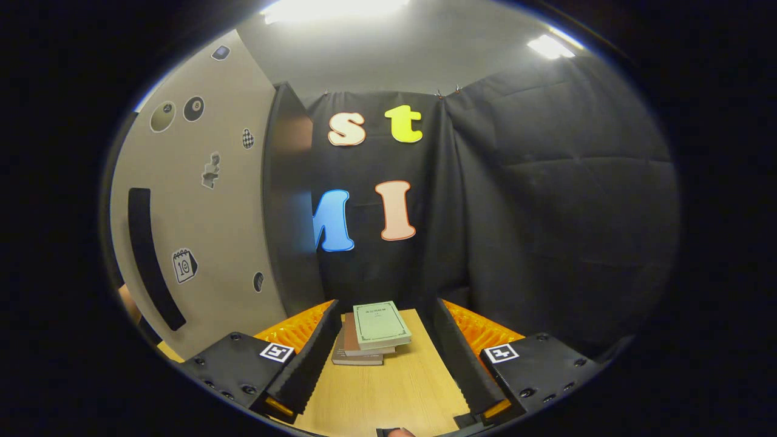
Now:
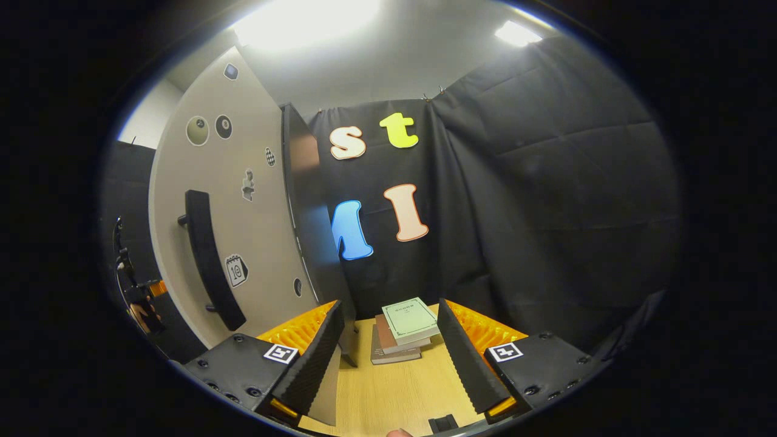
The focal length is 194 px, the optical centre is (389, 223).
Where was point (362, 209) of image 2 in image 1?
[349, 200]
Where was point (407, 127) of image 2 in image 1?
[412, 122]
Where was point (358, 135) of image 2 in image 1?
[360, 122]
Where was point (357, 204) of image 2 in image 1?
[345, 194]
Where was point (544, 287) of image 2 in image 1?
[524, 311]
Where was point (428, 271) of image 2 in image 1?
[408, 274]
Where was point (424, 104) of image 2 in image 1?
[436, 100]
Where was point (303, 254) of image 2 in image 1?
[271, 245]
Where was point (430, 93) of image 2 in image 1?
[445, 90]
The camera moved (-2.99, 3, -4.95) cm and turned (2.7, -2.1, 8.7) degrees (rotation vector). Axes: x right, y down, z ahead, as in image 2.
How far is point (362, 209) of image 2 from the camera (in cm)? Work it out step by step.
In image 1: (349, 200)
Lens distortion: small
With the camera's turn undone = (349, 200) rotated by (-2.7, 2.1, -8.7) degrees = (354, 215)
Shift in x = 354 - 362 = -8 px, too small to triangulate
Depth by eye ≈ 91.1 cm
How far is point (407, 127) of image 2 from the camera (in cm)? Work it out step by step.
In image 1: (412, 122)
Lens distortion: too large to triangulate
Depth by eye ≈ 97.5 cm
